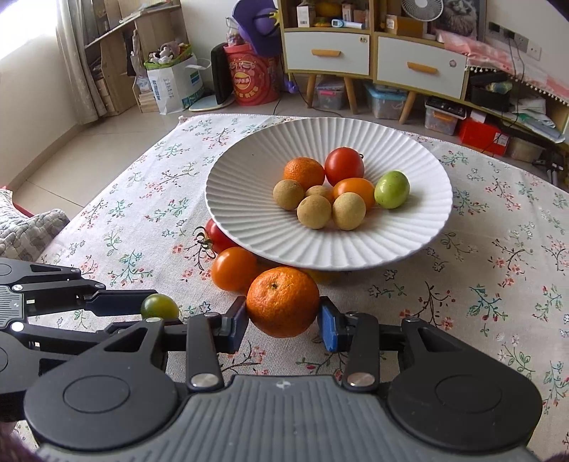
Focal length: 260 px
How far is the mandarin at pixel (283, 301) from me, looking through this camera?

12.3 centimeters

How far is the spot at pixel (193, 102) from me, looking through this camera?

137.4 centimeters

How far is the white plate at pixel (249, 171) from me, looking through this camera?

24.5 centimeters

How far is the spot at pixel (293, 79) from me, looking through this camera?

107.1 centimeters

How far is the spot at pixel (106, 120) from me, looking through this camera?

162.2 centimeters

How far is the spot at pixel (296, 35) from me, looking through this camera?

84.7 centimeters

